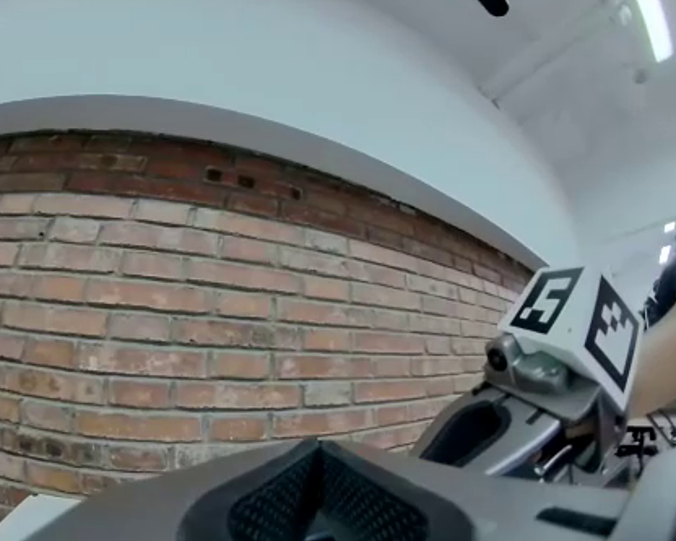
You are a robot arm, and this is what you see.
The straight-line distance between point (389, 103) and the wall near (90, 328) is 0.97 metres.
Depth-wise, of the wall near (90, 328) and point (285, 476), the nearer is point (285, 476).
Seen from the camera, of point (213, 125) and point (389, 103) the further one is point (389, 103).
